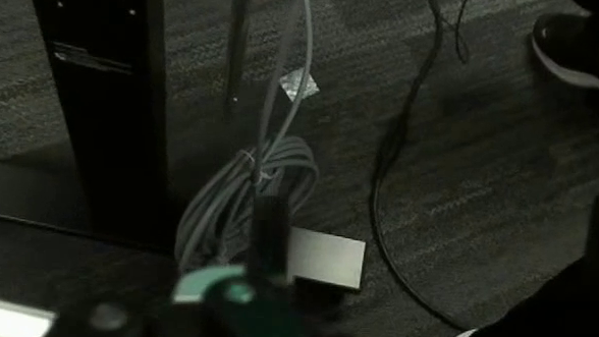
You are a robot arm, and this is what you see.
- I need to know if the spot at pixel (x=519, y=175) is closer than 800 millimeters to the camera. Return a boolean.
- False
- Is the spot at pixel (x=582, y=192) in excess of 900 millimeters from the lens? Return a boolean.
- True
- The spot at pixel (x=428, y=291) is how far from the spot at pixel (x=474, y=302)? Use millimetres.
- 72 millimeters.
